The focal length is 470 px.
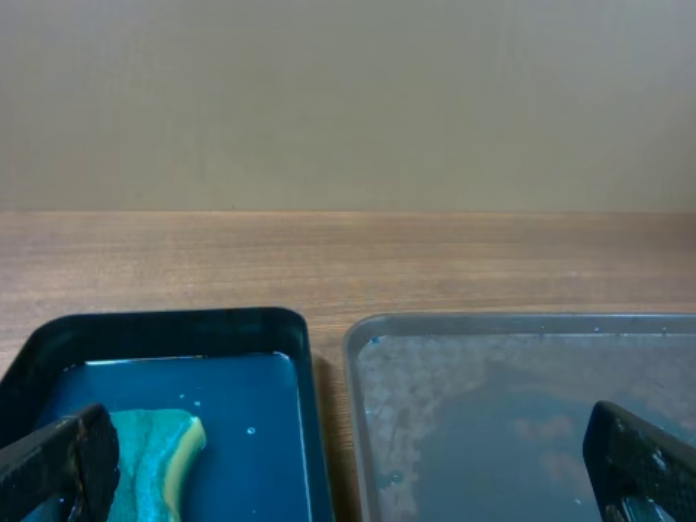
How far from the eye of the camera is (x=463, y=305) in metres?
0.452

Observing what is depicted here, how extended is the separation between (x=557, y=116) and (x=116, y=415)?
594 mm

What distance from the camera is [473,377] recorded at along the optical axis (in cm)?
36.1

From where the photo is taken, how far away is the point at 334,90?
548 mm

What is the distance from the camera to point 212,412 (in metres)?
0.314

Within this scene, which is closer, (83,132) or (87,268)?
(87,268)

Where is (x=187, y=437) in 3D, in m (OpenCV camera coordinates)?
(-0.091, 0.100, 0.267)

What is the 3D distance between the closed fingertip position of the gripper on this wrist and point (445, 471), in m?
0.222

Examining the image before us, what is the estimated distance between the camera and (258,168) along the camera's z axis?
1.910ft

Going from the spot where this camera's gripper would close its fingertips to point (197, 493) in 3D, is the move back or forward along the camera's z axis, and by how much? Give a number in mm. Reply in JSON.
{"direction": "forward", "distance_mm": 167}

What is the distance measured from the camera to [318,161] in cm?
58.8

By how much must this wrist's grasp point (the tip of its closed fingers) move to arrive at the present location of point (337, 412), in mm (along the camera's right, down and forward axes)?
(-7, 70, 228)

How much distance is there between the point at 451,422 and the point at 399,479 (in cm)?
6.1

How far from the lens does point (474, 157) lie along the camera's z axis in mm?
617

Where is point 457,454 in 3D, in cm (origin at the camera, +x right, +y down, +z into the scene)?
(7.0, 12.4, 29.9)

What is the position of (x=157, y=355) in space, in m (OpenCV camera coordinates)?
(-0.143, 0.071, 0.353)

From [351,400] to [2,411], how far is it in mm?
209

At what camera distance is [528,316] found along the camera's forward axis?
1.361 ft

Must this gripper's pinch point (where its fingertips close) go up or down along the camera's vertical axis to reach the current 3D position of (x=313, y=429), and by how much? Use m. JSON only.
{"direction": "down", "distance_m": 0.067}

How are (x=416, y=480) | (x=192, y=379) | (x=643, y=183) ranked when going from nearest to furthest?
(x=416, y=480) → (x=192, y=379) → (x=643, y=183)

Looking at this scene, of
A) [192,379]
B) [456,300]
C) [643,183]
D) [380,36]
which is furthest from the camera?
[643,183]

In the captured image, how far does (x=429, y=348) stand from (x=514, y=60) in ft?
1.253

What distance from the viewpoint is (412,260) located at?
525mm

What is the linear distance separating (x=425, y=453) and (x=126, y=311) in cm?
28.0

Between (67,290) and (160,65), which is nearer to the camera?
(67,290)

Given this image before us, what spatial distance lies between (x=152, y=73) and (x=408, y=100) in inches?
11.41

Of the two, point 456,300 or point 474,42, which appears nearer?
point 456,300
